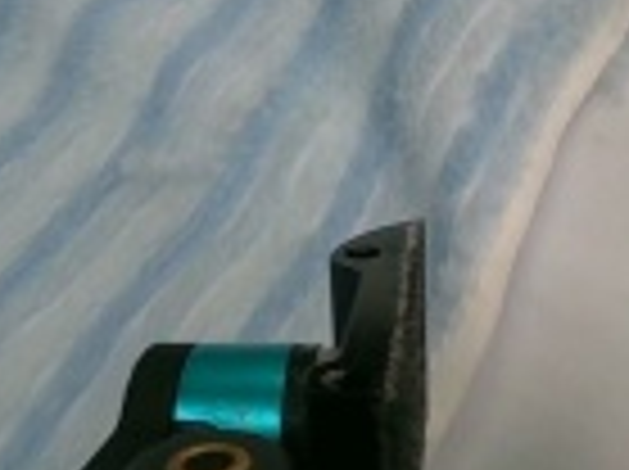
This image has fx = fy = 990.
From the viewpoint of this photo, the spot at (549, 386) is 13 cm away.
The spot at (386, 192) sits 16 cm from the camera.
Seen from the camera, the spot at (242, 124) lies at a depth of 17 cm.
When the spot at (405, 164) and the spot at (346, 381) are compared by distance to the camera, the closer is the spot at (346, 381).
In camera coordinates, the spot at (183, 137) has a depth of 17 cm.
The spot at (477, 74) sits 17 cm from the camera.
